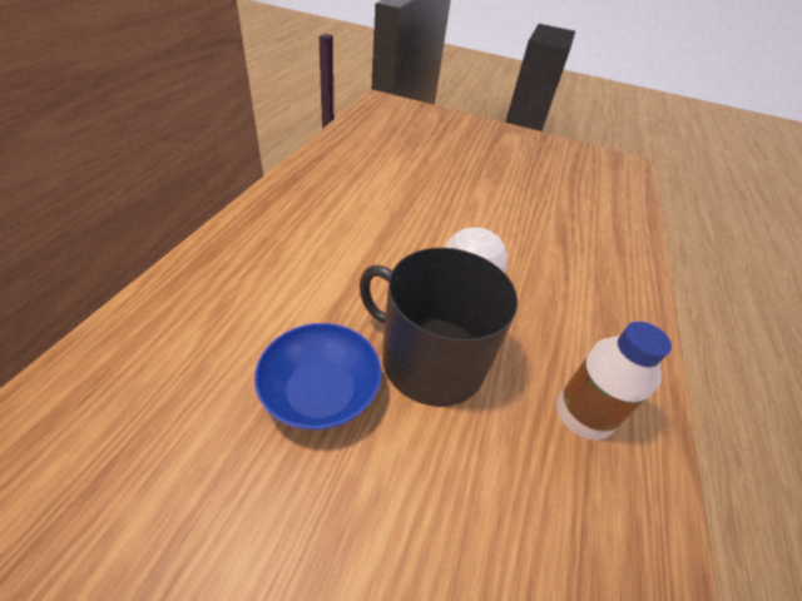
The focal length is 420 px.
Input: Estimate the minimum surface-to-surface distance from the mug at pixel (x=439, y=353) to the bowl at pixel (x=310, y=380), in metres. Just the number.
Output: 0.008
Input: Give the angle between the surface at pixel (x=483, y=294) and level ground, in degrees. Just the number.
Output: 89
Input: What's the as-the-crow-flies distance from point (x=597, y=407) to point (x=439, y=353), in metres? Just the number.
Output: 0.129
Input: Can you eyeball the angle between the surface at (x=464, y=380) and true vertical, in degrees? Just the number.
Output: 1
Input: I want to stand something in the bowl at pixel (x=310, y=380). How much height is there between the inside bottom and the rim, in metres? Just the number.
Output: 0.025
